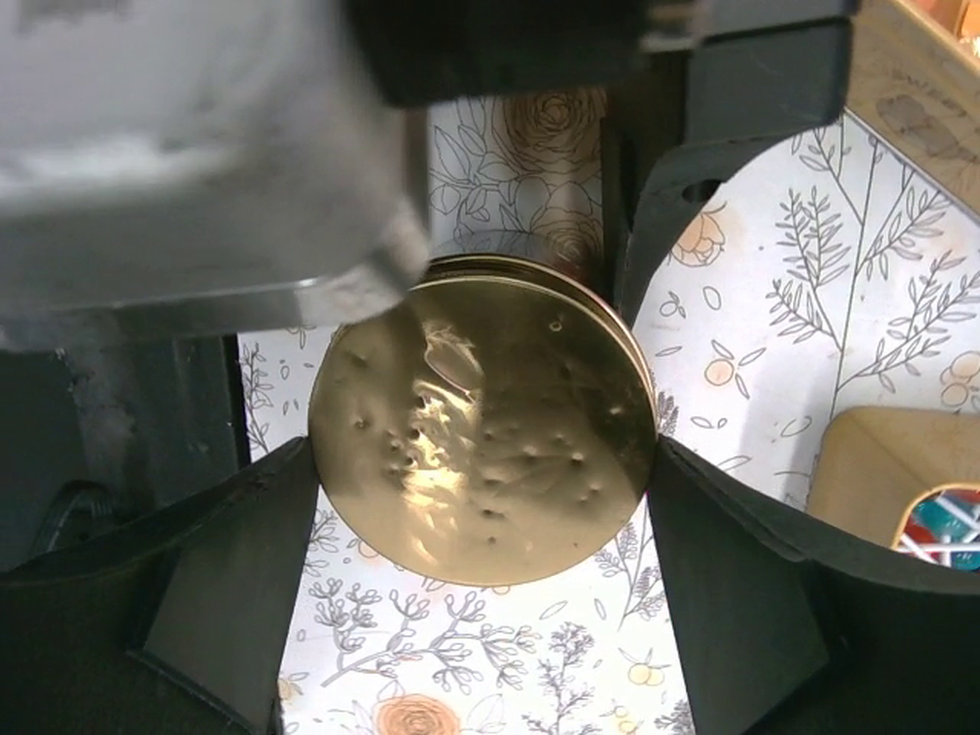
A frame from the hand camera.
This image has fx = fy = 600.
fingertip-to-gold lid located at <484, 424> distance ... 1.3 cm
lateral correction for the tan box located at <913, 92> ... right
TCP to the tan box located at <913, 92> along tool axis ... 6.0 cm
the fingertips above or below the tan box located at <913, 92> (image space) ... below
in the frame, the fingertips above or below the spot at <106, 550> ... above
